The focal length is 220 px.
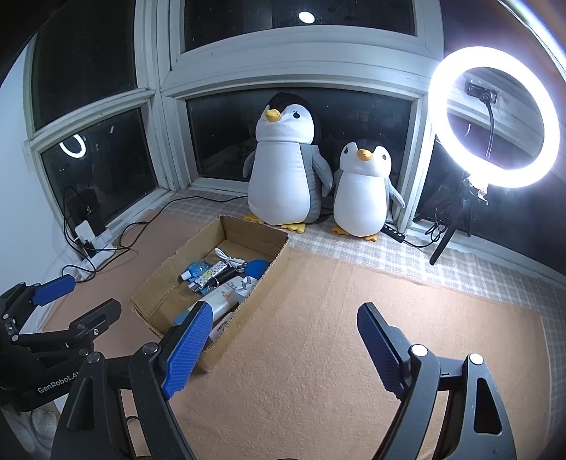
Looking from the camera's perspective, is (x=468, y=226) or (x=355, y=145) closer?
(x=355, y=145)

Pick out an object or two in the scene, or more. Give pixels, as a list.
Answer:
- lit ring light [495,117]
- box [262,294]

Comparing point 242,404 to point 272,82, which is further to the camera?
point 272,82

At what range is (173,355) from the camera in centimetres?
6.9

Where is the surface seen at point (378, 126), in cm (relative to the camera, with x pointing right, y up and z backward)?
(21.1, 26.9, -40.6)

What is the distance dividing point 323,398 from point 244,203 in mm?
514

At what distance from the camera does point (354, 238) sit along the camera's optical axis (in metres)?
0.475

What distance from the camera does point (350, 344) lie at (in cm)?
28.9

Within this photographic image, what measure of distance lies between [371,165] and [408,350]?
0.375 m

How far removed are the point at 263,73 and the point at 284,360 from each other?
21.52 inches

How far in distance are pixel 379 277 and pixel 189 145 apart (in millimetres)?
678

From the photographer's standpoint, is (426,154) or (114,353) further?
(426,154)

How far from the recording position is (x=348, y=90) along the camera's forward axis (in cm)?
37.7

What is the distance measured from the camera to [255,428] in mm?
199

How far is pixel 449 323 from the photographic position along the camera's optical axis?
28.8cm

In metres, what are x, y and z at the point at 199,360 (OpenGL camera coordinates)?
(-0.104, -0.140, -0.225)

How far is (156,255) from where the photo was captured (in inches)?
17.41

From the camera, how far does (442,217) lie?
39.6cm
